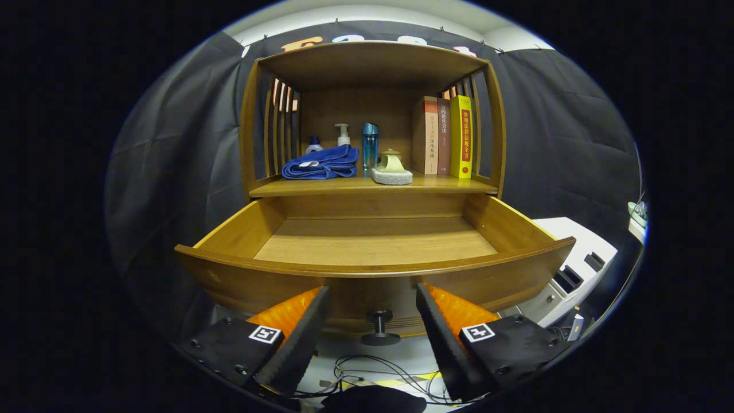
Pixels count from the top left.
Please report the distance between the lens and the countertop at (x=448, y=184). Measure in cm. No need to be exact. 37
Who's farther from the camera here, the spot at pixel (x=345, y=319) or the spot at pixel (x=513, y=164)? spot at pixel (x=513, y=164)
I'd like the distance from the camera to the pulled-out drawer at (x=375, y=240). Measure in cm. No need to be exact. 41
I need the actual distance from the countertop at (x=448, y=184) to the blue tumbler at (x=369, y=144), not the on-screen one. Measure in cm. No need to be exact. 35
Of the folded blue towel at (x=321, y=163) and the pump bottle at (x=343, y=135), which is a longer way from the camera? pump bottle
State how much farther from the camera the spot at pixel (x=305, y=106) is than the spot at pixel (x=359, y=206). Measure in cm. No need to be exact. 10
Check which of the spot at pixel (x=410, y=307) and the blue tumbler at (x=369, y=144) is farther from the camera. blue tumbler at (x=369, y=144)
